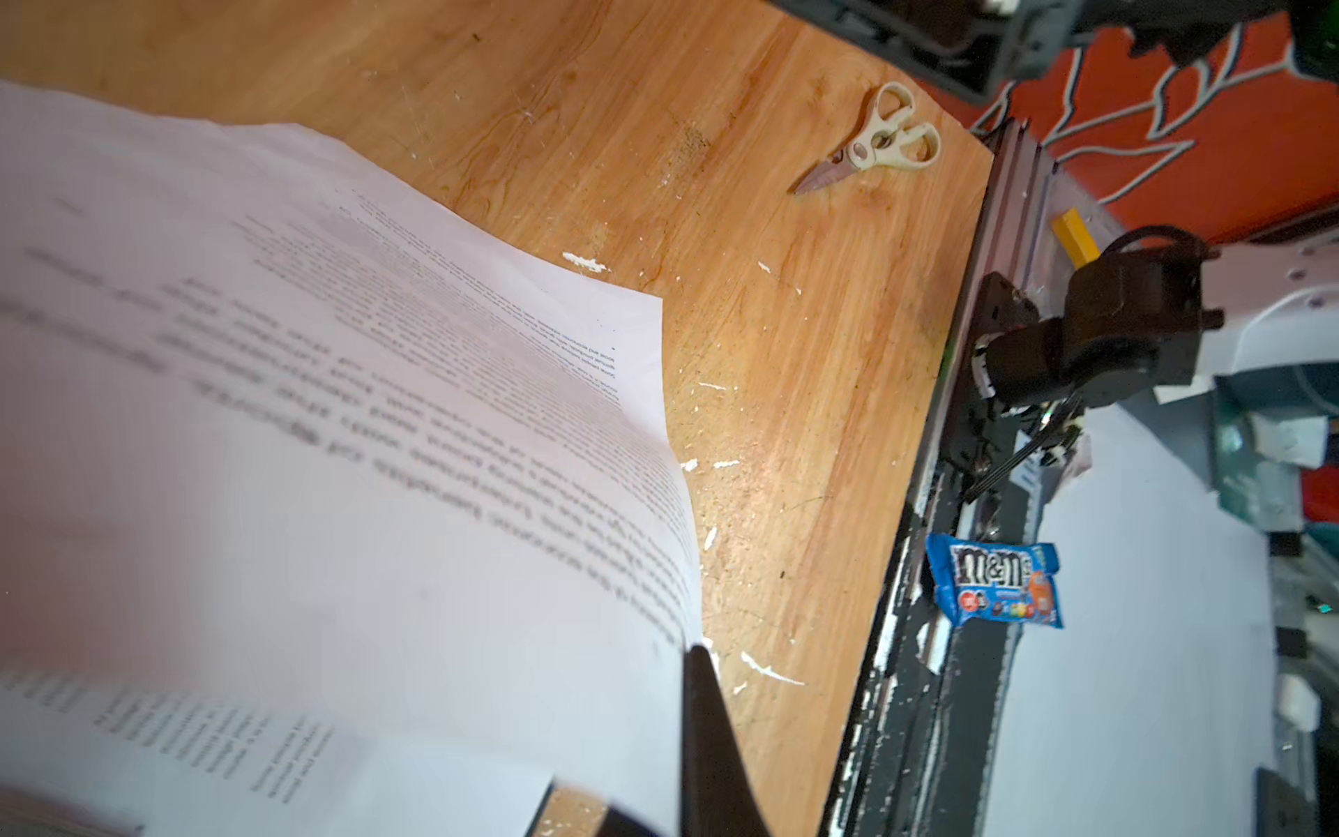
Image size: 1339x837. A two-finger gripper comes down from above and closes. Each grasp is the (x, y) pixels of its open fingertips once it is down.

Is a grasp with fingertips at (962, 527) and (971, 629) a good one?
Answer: Yes

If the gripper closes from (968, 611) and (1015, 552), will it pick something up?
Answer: No

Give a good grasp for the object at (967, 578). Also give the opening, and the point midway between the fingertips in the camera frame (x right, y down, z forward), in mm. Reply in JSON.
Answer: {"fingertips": [[988, 531], [997, 633]], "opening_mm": 74, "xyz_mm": [253, 135, 380]}

